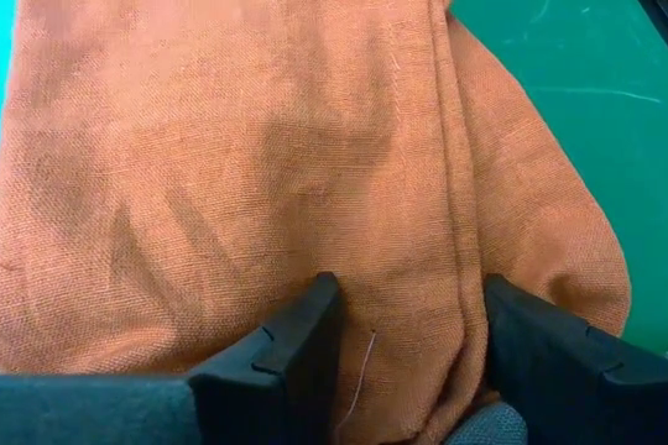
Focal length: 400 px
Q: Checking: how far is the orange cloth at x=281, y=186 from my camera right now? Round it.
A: 0.11 m.
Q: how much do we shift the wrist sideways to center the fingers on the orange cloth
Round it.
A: Left by 0.03 m.
